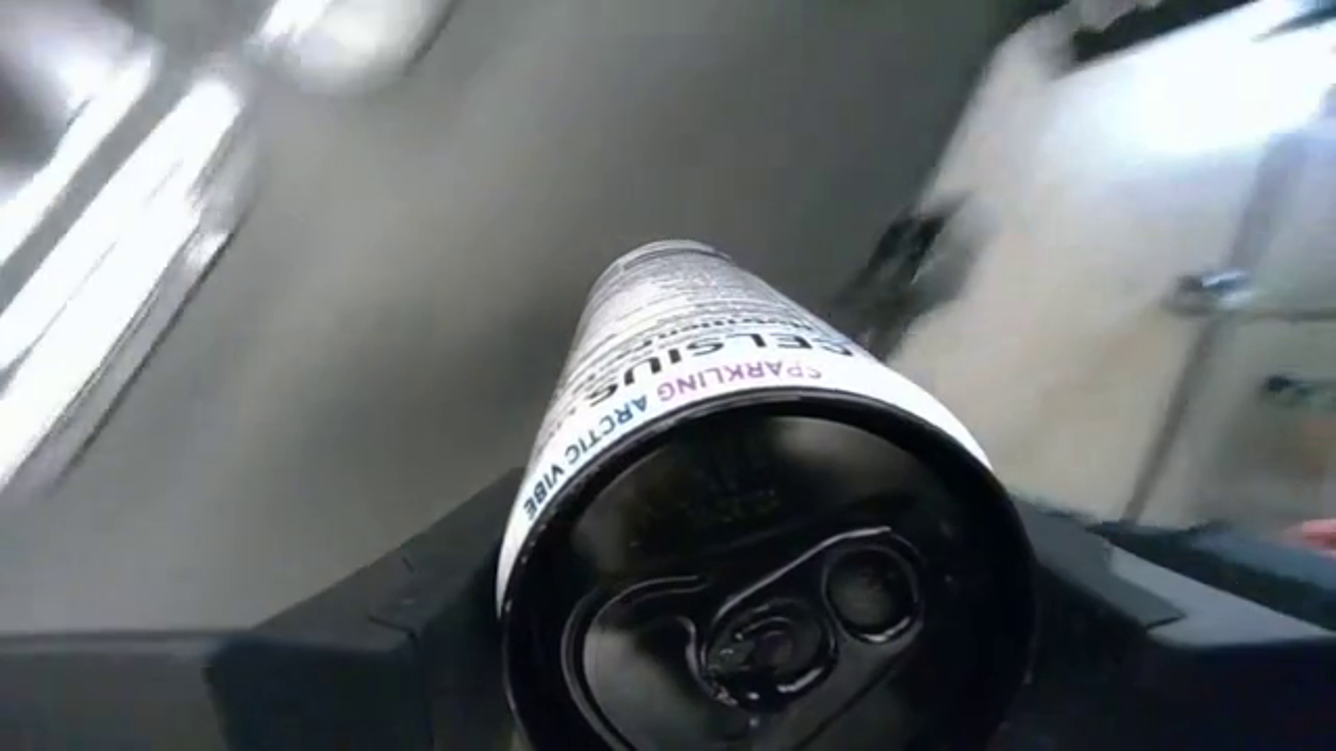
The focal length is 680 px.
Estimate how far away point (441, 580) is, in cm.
6.7
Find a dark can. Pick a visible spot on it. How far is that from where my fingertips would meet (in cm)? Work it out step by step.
Where the fingertips would meet: at (736, 499), depth ≈ 11.0 cm
Dark can: at (767, 587), depth ≈ 7.0 cm
Forward = object depth - fingertip depth = 7.0 - 11.0 = -4.0 cm
Right of the fingertips ≈ 0.0 cm
Down from the fingertips ≈ 0.2 cm
Total distance = √(forward² + right² + down²) = √((-4.0)² + 0.0² + 0.2²) = 4.0 cm
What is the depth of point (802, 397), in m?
0.07
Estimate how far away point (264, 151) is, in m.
0.24
